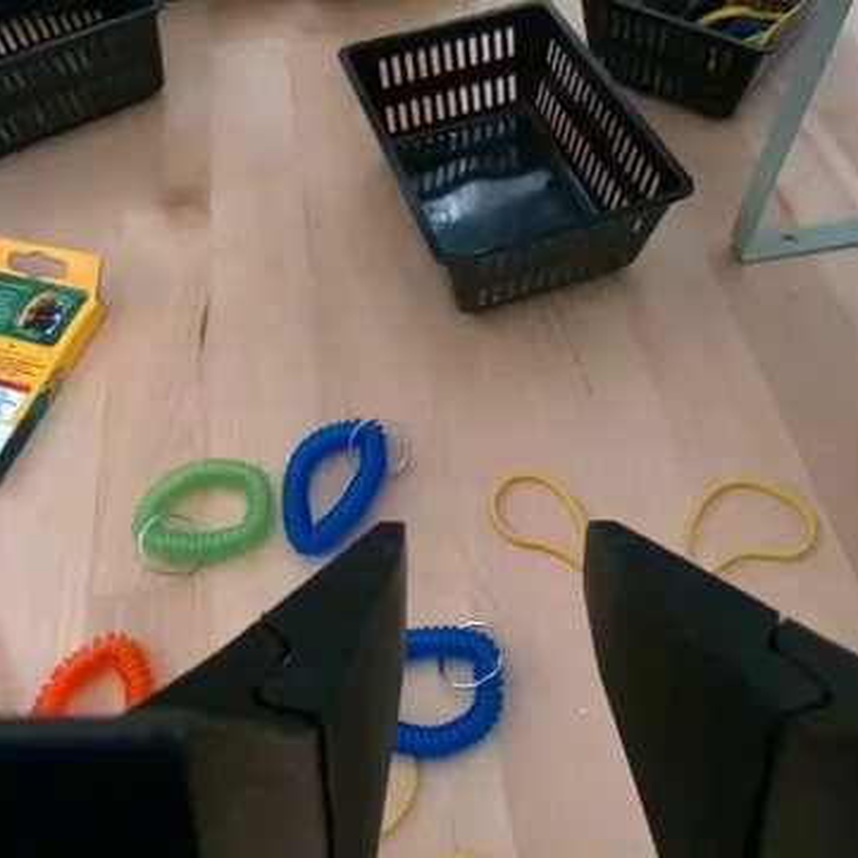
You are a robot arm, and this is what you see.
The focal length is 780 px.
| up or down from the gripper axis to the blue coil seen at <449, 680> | Down. |
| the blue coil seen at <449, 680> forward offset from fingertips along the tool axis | 12.3 centimeters. |
